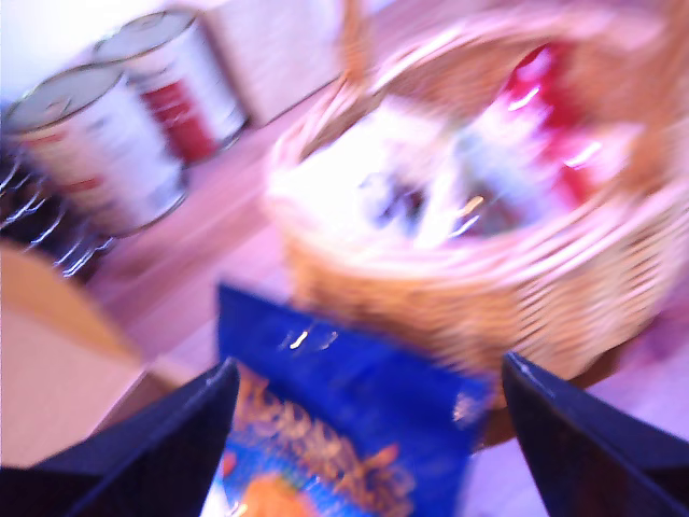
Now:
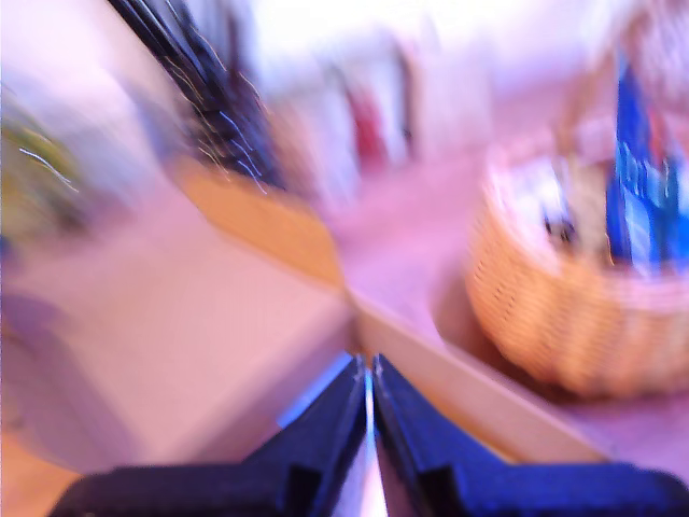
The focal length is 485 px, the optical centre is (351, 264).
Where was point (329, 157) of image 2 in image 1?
[135, 180]
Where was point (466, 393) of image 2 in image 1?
hidden
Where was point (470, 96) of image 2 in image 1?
[309, 56]
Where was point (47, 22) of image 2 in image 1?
out of view
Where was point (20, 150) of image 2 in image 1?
out of view
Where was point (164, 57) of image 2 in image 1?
out of view
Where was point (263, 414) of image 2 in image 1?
out of view
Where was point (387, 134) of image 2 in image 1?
[218, 129]
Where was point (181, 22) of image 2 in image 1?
out of view
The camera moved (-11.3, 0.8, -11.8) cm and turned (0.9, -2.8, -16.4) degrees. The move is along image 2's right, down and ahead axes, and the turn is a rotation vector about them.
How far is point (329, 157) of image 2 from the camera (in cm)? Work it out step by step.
Same point in image 1: (135, 180)
Lens distortion: small
With the camera's turn undone = (135, 180) rotated by (-0.9, 2.8, 16.4) degrees = (194, 136)
Disparity in x = 194 - 329 = -135 px
Pixels from centre = 194 - 351 = -157 px
Depth = (focal length * move right - pixels from centre * move ahead) / disparity = (485 * (-11.3) - (-157) * (-11.8)) / (-135) = (-5480.5 - 1852.6) / (-135) = -7333.1 / (-135) = 54.3 cm
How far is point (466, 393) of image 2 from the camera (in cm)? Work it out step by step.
Same point in image 1: hidden, so can't triangulate
Depth by eye: about 33.2 cm
